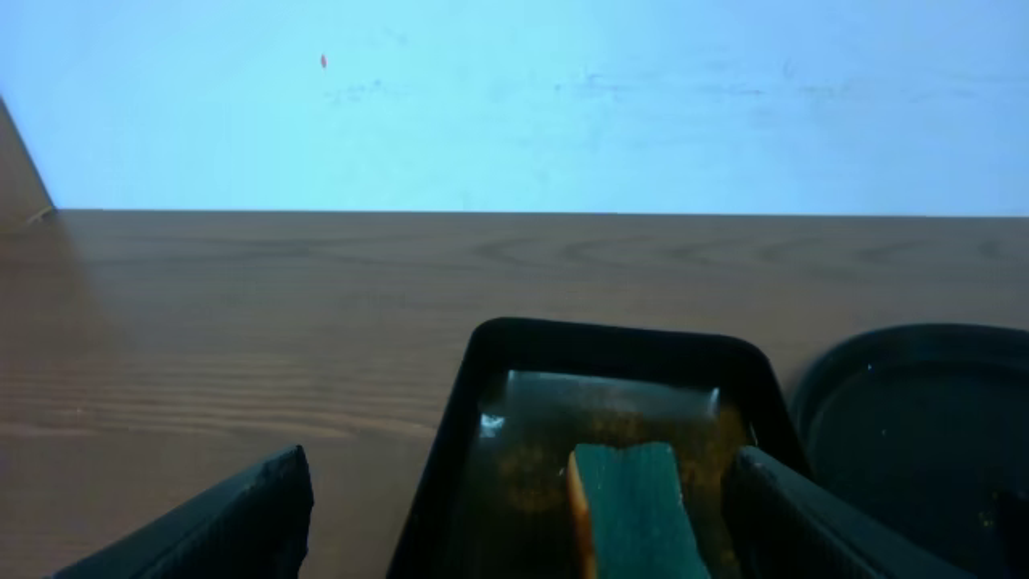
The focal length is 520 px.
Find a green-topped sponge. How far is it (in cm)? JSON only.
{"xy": [634, 531], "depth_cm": 23.1}
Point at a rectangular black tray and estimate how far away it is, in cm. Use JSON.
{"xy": [563, 385], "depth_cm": 35.6}
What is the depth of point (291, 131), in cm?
55.1
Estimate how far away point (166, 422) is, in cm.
32.6
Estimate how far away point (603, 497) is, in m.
0.246
